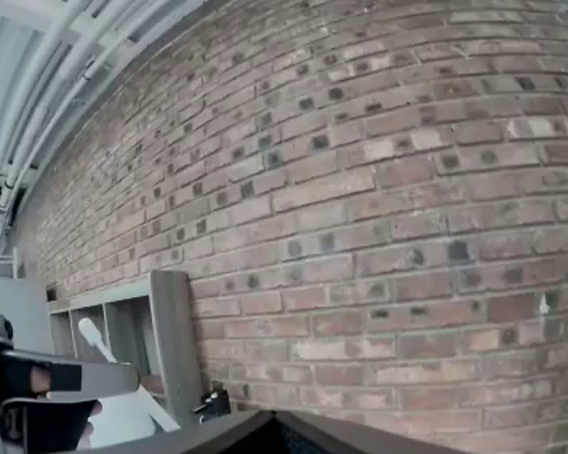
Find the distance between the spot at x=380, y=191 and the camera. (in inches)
The camera is 19.8 in from the spot at x=380, y=191.
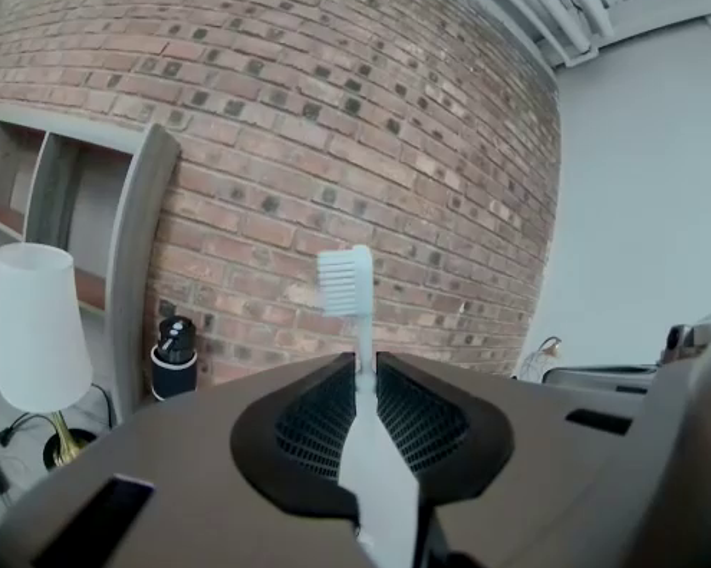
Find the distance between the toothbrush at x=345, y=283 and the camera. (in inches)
The camera is 3.5 in from the toothbrush at x=345, y=283.
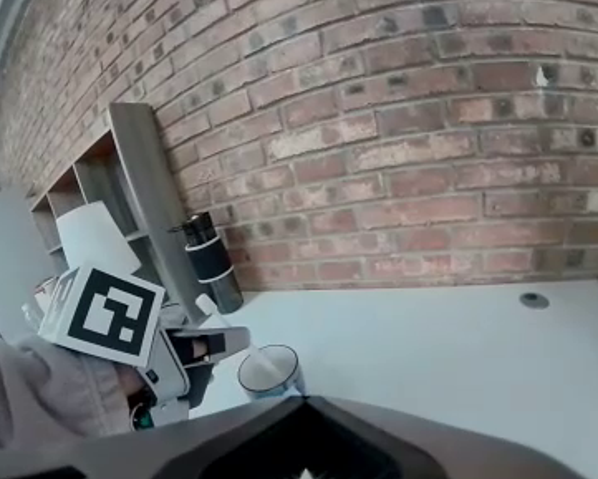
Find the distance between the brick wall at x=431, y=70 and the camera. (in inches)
The camera is 14.8 in from the brick wall at x=431, y=70.
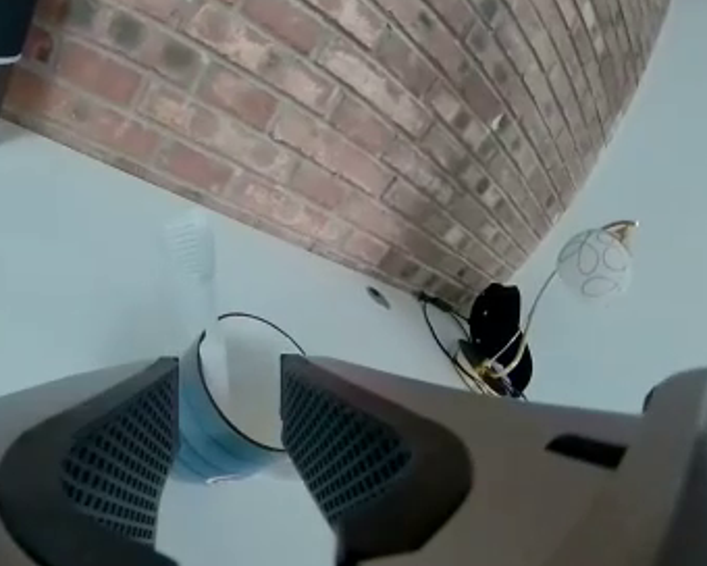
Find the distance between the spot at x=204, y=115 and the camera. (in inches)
The camera is 12.9 in from the spot at x=204, y=115.
